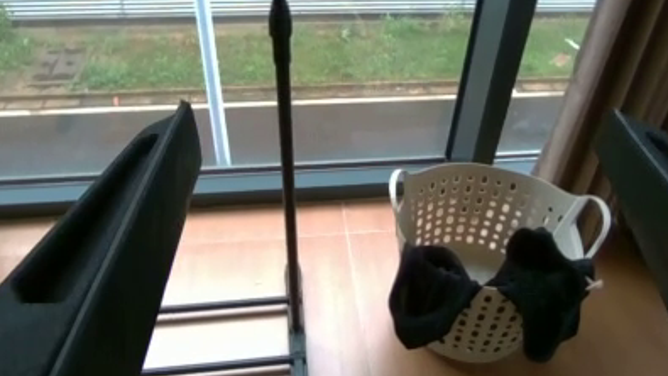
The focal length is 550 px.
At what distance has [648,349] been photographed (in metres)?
1.109

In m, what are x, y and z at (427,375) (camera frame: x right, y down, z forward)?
(0.181, 0.358, 1.066)

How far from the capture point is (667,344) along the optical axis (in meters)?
1.113

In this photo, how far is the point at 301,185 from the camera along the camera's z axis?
1421mm

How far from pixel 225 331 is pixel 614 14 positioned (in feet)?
3.349

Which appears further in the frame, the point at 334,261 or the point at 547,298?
the point at 334,261

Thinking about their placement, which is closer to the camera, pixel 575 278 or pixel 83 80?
pixel 575 278

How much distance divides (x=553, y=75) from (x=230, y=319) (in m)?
1.018

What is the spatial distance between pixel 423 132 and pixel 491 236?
1.397 ft

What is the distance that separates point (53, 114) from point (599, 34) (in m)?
1.266

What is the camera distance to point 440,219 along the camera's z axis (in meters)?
1.211

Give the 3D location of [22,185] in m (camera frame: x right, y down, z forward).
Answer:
(-0.807, -0.008, 1.456)

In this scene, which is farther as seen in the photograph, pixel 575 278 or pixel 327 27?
pixel 327 27

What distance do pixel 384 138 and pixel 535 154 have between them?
0.459 meters

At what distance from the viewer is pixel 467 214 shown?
1214 mm

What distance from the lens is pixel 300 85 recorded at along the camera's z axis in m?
1.390

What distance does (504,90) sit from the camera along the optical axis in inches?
50.83

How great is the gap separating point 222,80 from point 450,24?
588 mm

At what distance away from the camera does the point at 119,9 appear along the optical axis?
47.53 inches

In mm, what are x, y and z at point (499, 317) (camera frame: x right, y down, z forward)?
(280, 217, 922)

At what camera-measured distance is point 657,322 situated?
45.21 inches
